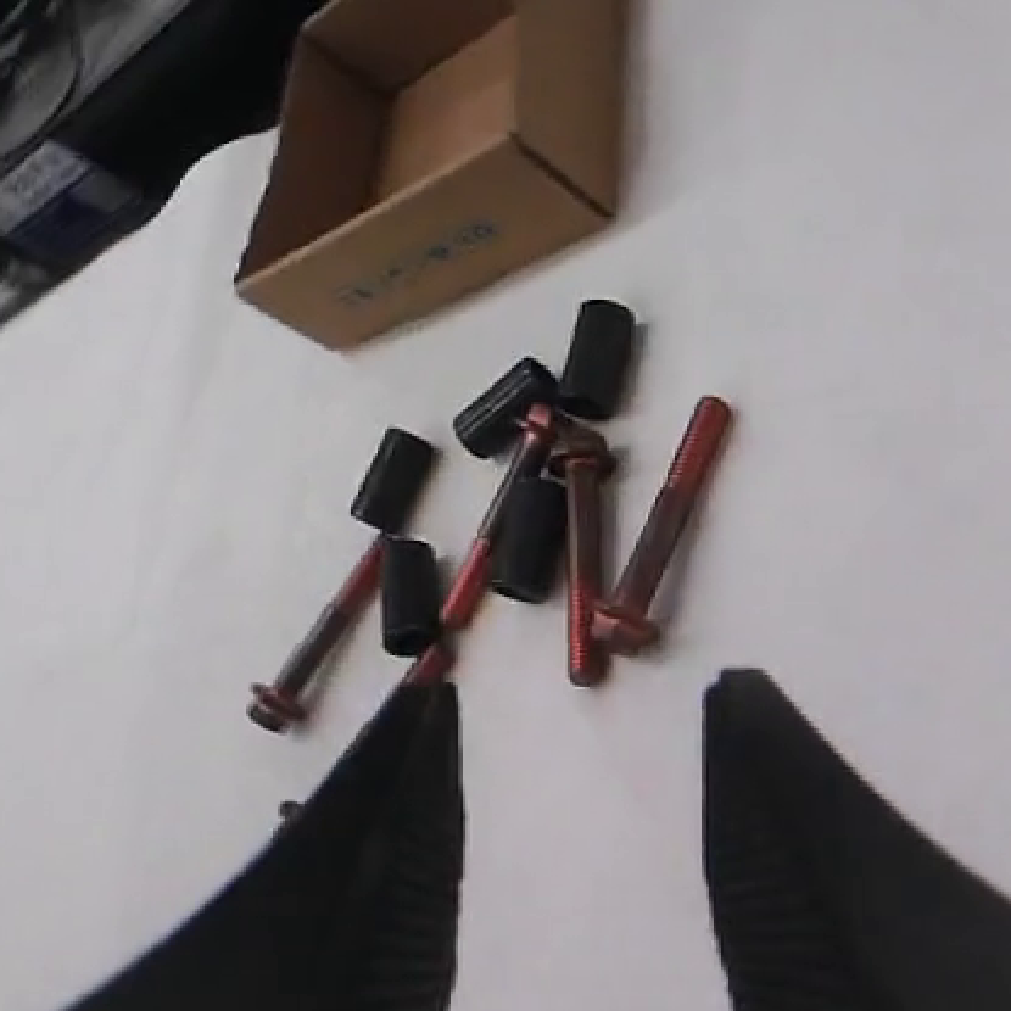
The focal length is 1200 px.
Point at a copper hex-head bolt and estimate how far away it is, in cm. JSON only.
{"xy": [624, 622], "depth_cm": 30.5}
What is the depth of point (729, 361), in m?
0.333
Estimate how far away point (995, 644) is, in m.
0.246
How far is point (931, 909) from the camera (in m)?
0.083
